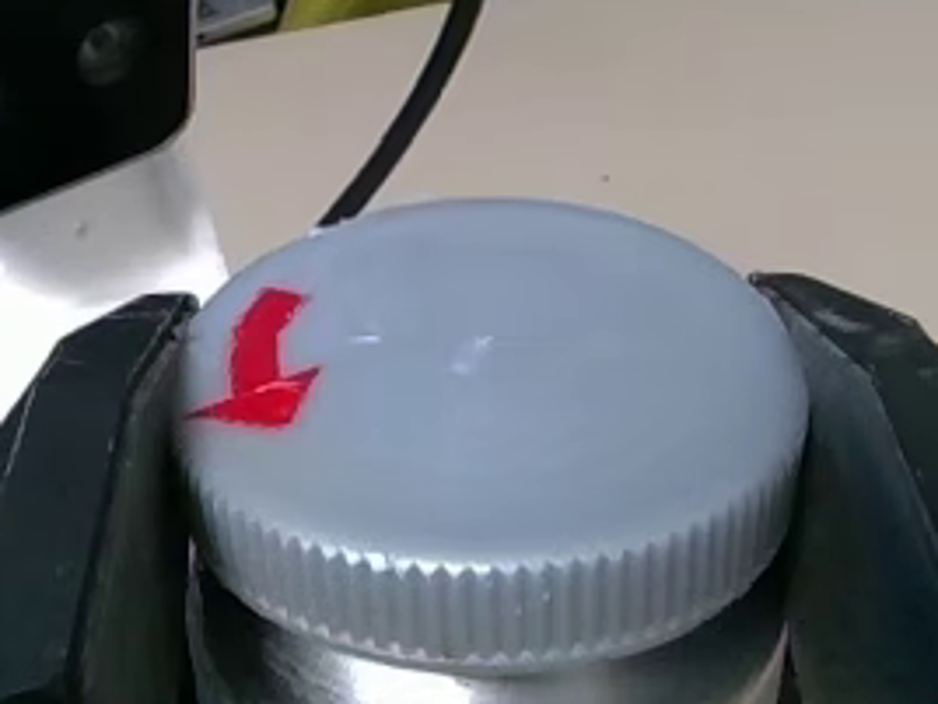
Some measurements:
how wide would u say the ribbed grey round cap seen at (x=498, y=429) is
A. 9.7 cm
B. 4.8 cm
B. 4.8 cm
How far apart are the ribbed grey round cap seen at (x=498, y=429) and the red arrow seen at (x=264, y=394) in real space, point to point?
1.9 cm.
